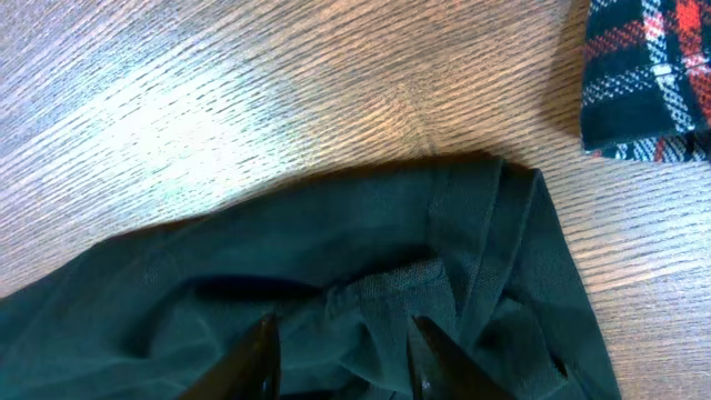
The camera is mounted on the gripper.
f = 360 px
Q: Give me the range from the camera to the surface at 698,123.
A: I'd estimate 8.8 cm.
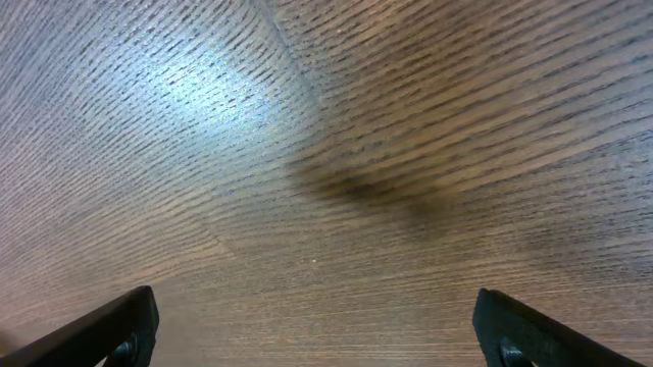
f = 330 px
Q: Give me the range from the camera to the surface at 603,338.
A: I'd estimate 11.4 cm.
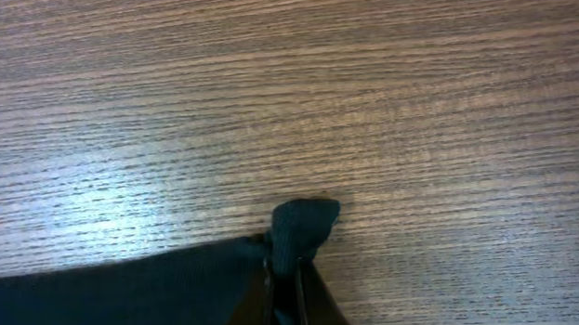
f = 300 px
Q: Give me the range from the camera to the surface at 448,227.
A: I'd estimate 9.7 cm.
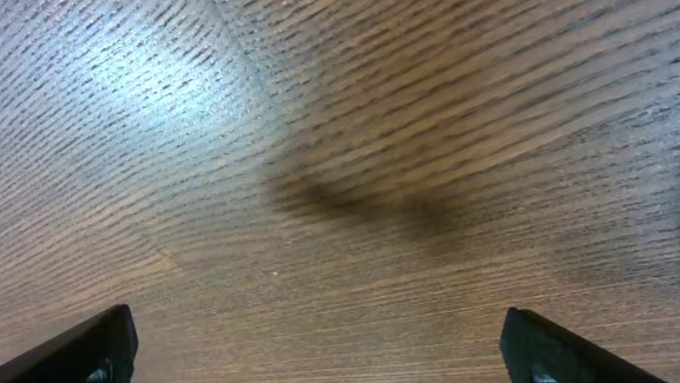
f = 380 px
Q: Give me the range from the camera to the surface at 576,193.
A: I'd estimate 9.6 cm.
